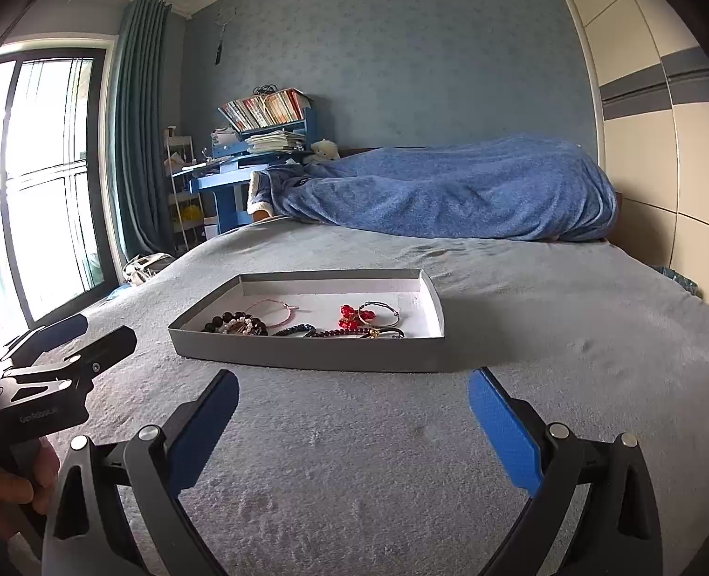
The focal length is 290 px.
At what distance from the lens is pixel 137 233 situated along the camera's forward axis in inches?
60.51

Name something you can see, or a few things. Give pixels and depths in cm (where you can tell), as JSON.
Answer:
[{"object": "shallow grey box lid", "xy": [308, 354], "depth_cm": 25.4}, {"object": "pink cord bracelet", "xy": [273, 312]}, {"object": "black bead bracelet", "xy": [236, 325]}, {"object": "window", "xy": [37, 188]}]

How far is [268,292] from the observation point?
0.445 metres

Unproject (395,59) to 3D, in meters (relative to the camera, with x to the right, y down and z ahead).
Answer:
(0.263, -1.442, 1.373)

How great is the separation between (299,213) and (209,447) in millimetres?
1035

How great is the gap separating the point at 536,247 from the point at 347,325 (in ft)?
2.104

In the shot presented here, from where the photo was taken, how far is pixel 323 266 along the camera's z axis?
1.858 ft

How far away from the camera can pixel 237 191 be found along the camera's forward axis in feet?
6.474

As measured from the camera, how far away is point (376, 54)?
4.546ft

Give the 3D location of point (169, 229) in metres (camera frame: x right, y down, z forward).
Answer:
(-1.412, -0.452, 1.839)

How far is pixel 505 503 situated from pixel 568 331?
258 millimetres

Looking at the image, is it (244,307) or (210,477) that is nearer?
(210,477)

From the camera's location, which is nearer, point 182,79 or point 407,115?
point 407,115

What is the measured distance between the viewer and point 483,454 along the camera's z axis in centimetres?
15.6

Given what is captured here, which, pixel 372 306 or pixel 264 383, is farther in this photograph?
pixel 372 306

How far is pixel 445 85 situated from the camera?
4.495 ft

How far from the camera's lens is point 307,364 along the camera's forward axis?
25.9 cm

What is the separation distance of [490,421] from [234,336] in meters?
0.235
